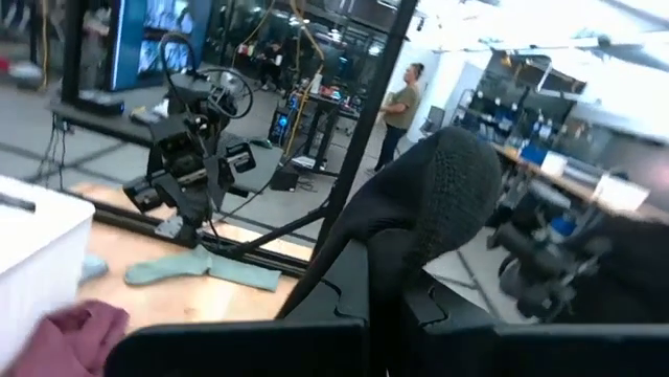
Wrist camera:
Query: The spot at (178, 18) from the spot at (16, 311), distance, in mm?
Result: 1186 millimeters
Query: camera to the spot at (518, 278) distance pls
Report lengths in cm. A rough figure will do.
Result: 60 centimeters
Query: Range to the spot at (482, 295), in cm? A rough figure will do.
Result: 317 centimeters
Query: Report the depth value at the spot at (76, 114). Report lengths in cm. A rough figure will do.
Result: 115 centimeters
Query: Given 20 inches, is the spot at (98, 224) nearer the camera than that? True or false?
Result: false
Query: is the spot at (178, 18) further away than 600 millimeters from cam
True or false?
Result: true
